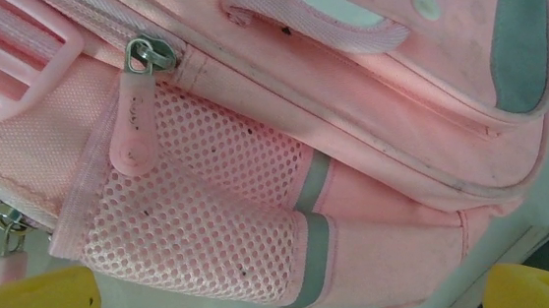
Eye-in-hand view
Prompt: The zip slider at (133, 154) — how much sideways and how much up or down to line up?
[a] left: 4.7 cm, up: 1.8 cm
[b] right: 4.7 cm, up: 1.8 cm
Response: a

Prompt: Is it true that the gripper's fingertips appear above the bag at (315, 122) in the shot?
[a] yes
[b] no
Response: b

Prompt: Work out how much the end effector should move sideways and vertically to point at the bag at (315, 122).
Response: Right: 0.9 cm, up: 1.7 cm

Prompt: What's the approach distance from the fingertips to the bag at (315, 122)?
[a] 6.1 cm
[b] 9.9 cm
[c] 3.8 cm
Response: a

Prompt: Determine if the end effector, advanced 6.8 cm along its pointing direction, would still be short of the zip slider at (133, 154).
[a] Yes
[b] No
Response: b

